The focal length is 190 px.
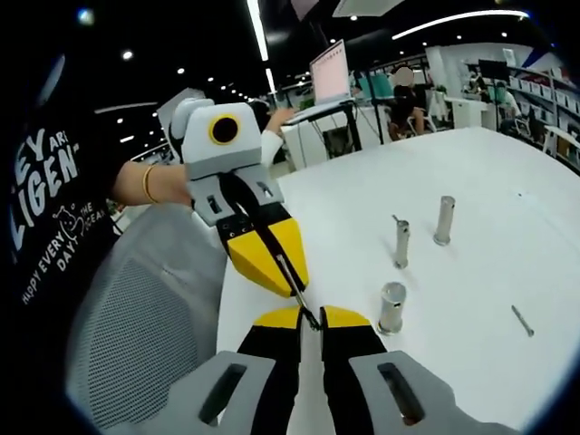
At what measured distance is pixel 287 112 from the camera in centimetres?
56.4

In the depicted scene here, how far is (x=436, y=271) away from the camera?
0.584 feet

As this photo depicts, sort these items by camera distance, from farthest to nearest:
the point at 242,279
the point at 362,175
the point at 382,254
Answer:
the point at 362,175
the point at 242,279
the point at 382,254

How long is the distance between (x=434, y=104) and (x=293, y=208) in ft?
11.785

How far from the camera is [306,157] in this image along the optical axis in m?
2.041

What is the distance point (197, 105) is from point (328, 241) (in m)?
0.245

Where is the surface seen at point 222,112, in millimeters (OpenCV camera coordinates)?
(-65, -88, 128)

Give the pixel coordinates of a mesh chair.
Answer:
[137, 309]

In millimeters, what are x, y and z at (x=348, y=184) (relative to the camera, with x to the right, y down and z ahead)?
(102, -81, 414)

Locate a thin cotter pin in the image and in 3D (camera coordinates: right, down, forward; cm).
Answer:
[292, 280], at (-0.6, 3.4, 10.4)

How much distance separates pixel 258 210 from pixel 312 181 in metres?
0.362

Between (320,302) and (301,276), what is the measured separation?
0.113m

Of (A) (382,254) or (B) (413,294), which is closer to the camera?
(B) (413,294)

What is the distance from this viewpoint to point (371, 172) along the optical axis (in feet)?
1.419

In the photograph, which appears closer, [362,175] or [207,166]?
[207,166]

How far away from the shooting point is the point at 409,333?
13.8 centimetres

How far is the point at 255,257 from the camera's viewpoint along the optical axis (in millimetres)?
107

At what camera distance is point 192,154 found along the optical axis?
0.440 feet

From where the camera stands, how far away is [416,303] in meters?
0.160
